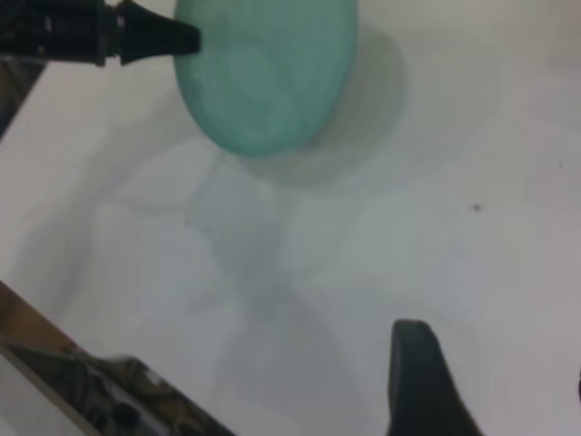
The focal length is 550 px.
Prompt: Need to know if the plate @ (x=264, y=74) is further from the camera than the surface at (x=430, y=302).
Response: yes

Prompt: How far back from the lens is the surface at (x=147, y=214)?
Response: 615 millimeters

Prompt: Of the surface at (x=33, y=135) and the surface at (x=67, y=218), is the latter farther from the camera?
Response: no

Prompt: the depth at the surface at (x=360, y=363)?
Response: 424 millimeters

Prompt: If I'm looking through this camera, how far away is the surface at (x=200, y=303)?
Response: 526 millimeters

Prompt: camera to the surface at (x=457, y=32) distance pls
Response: 506 millimeters

